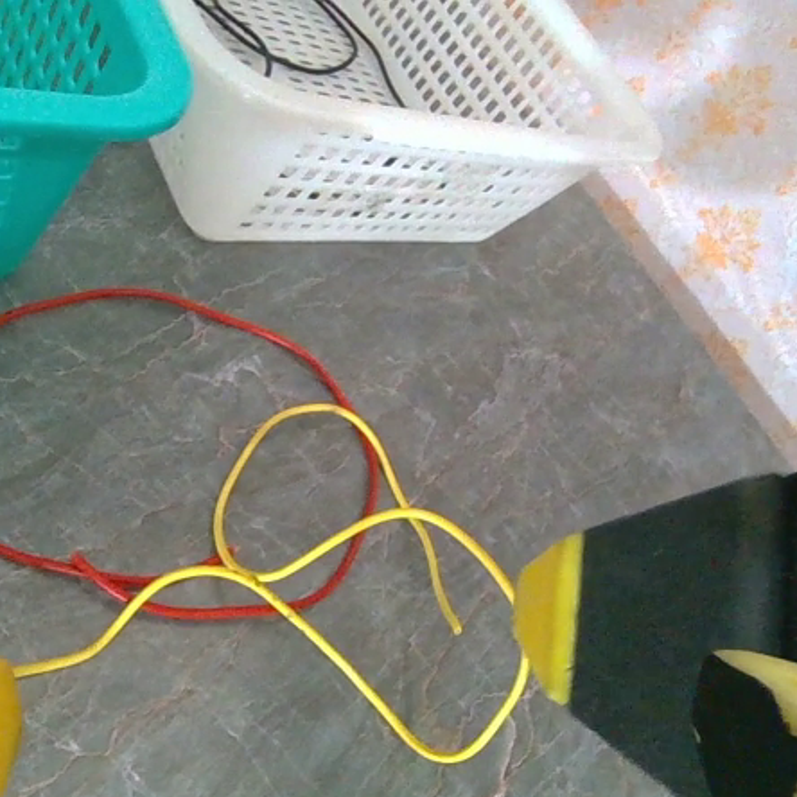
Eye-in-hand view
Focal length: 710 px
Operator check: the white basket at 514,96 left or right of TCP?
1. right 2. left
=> 1.
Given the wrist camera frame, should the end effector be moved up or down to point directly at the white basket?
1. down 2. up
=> 2.
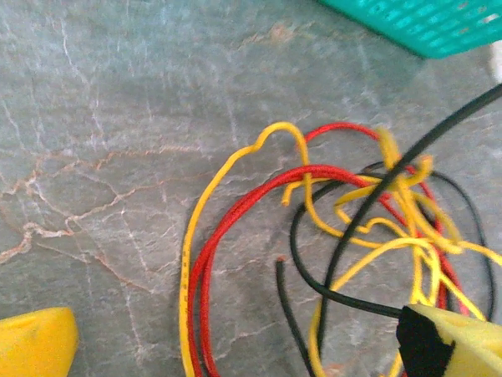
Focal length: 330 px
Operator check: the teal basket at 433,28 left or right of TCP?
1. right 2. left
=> 1.
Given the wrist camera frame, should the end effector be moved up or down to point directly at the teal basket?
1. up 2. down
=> 1.
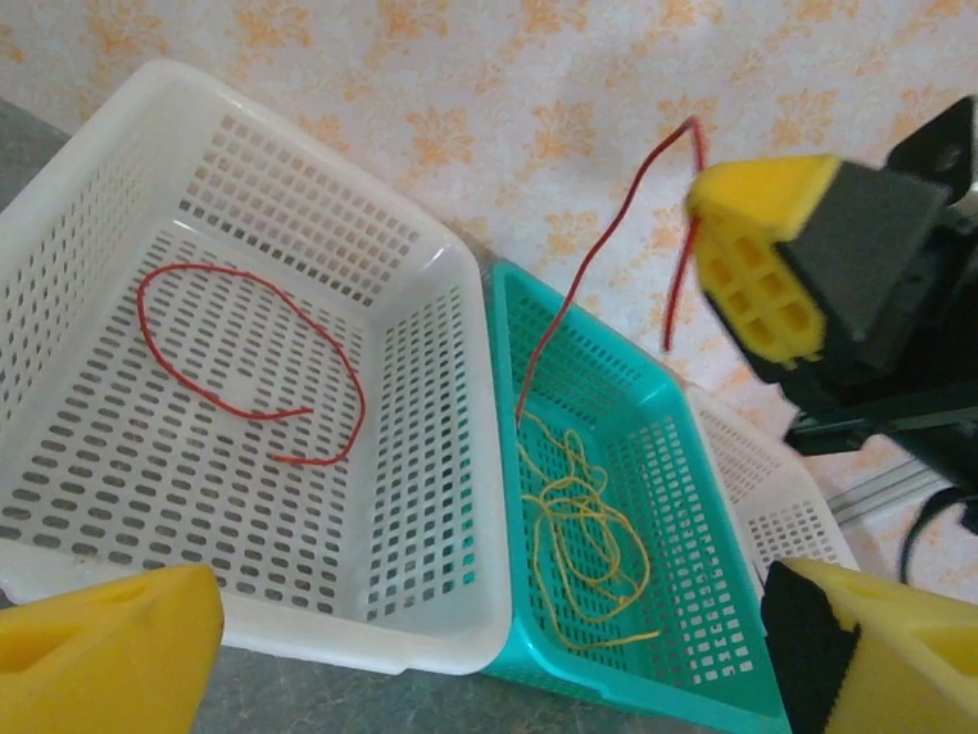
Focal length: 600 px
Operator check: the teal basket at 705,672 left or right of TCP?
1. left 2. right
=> 2.
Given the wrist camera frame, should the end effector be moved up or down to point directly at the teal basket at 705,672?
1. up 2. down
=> 2.
